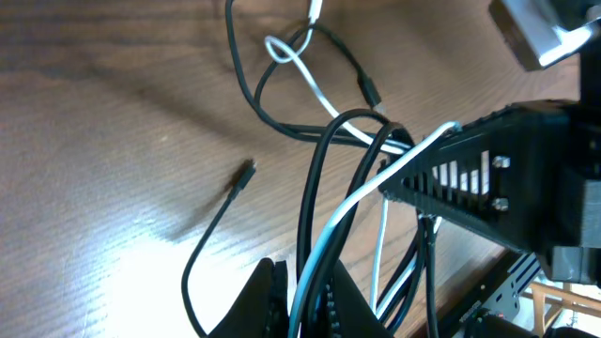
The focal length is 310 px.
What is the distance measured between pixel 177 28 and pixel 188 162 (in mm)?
100

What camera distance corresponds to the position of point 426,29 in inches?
14.10

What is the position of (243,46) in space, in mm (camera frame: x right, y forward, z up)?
(-49, 250, 101)

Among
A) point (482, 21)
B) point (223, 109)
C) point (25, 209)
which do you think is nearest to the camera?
point (25, 209)

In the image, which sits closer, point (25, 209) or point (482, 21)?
point (25, 209)

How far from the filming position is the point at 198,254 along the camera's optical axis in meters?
0.24

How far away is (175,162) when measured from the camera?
0.753 ft

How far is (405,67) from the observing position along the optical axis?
344mm

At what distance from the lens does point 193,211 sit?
0.782 ft

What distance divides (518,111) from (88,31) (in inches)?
9.99

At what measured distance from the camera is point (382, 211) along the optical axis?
32.4cm

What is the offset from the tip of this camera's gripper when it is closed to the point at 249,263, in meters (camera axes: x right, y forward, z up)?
(-0.045, 0.169, -0.048)

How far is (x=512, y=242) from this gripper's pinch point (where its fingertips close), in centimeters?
10.5

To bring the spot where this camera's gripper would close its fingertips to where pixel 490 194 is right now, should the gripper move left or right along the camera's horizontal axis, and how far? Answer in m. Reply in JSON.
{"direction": "right", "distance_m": 0.089}

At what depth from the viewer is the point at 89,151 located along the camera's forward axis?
0.20 meters

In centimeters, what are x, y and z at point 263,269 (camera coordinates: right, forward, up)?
(-1.1, 8.4, -2.8)

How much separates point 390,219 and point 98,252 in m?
0.28

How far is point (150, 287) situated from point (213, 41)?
194 mm

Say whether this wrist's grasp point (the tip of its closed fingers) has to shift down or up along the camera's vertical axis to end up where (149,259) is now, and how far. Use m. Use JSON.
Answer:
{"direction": "down", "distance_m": 0.033}

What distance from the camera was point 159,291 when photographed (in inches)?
9.03

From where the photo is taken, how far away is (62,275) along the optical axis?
0.20 meters

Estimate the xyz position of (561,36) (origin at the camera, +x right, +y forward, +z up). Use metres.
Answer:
(0.106, 0.124, 0.055)

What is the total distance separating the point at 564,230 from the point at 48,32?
29.3 cm

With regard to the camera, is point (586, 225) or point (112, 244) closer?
point (586, 225)

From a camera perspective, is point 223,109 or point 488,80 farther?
point 488,80

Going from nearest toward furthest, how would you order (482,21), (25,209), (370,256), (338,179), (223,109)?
(25,209), (223,109), (338,179), (370,256), (482,21)

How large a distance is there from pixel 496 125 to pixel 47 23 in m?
0.26
